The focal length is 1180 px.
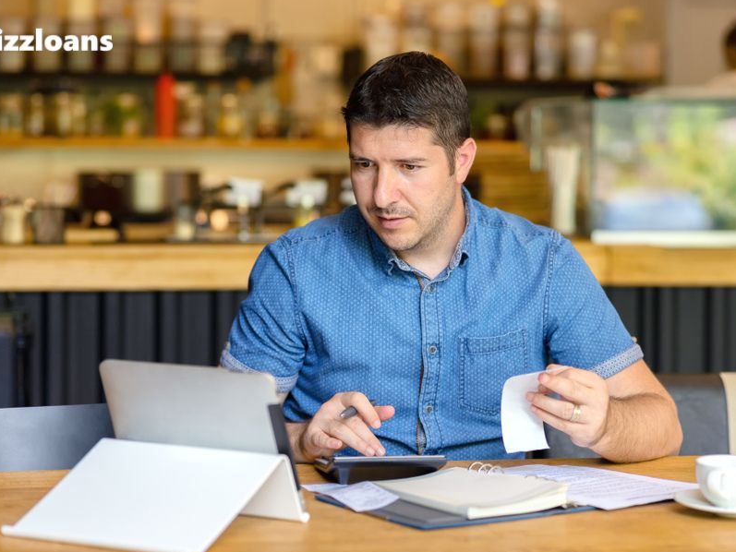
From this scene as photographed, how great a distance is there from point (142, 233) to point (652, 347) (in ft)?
7.20

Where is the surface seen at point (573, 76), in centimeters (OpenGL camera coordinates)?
(114, 111, -655)

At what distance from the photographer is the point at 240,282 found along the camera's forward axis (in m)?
3.71

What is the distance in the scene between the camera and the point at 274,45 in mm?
6241

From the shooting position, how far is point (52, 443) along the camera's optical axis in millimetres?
1805

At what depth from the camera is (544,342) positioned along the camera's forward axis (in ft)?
6.70

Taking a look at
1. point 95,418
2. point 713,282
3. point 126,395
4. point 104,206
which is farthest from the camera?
point 104,206

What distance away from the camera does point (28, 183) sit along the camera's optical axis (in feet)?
21.5

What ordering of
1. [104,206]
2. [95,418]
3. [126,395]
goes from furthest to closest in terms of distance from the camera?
[104,206] > [95,418] > [126,395]

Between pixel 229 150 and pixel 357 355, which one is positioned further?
pixel 229 150

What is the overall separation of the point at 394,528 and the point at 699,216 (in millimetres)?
2699

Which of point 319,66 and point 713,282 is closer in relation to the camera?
point 713,282

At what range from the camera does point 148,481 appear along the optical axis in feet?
4.52

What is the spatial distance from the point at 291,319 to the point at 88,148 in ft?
15.4

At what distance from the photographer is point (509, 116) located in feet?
21.7

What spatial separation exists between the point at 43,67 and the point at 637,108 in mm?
3538

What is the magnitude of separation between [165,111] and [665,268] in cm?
334

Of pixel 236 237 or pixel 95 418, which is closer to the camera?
pixel 95 418

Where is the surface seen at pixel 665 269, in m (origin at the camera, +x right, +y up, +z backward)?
(0.94, 0.02, -3.73)

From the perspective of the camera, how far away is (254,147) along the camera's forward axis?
20.6 feet

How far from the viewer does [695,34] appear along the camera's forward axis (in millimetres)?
6826

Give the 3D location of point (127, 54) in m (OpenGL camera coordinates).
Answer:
(-1.26, 1.17, -6.21)

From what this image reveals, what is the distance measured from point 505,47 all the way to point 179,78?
1800 millimetres
